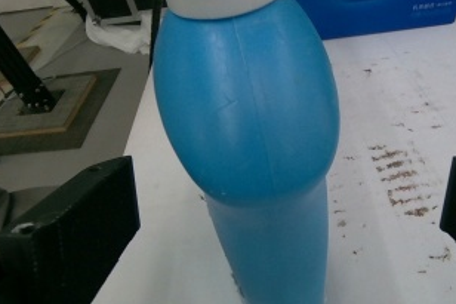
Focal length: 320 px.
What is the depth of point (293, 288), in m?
0.122
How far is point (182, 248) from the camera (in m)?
0.233
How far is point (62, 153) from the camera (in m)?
1.321
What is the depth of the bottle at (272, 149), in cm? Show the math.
Physical size ≈ 4.2 cm
Endpoints: (175, 149), (335, 149)
Apparent size = 335 - 175 = 160 px
Depth = focal length · physical size / apparent size = 320 · 4.2 / 160 = 8.4 cm
